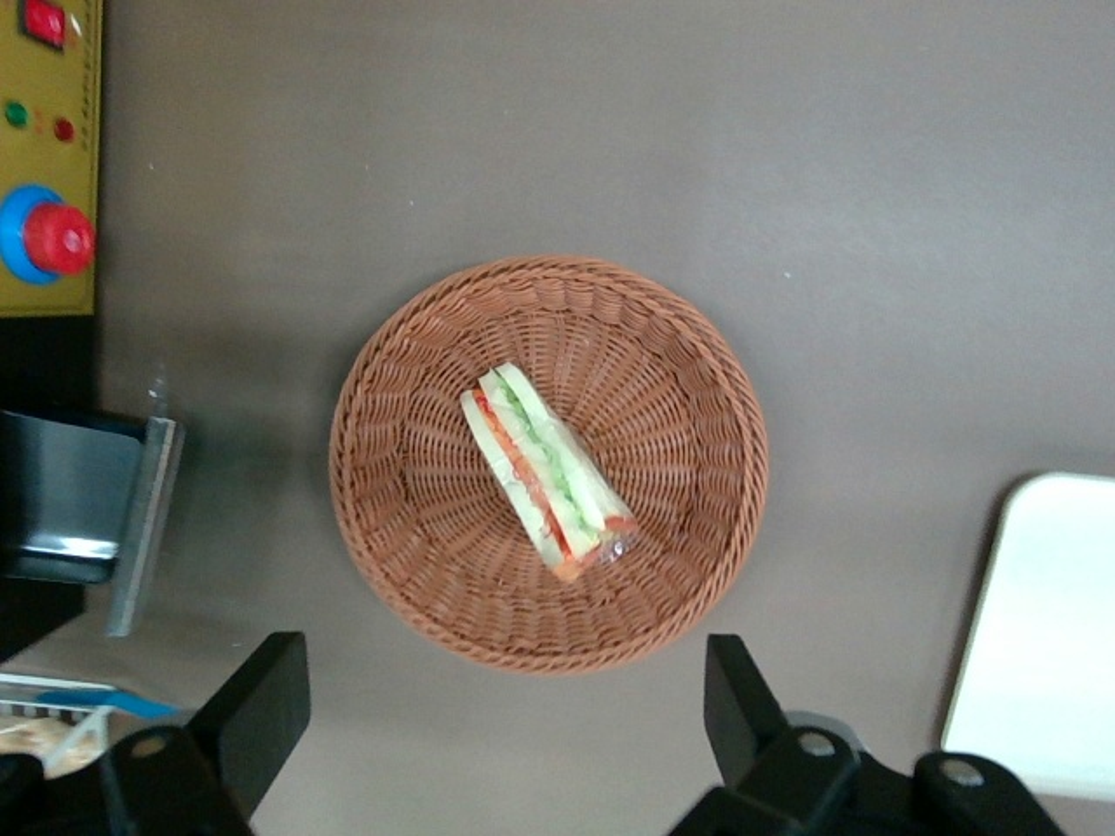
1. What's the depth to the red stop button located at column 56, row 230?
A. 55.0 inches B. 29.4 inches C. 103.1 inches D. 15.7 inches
D
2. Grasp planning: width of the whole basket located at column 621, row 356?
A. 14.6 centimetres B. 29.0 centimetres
B
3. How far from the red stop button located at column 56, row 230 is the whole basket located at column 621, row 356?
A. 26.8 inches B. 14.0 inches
B
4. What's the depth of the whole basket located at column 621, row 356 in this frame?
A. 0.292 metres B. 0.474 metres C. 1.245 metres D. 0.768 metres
B
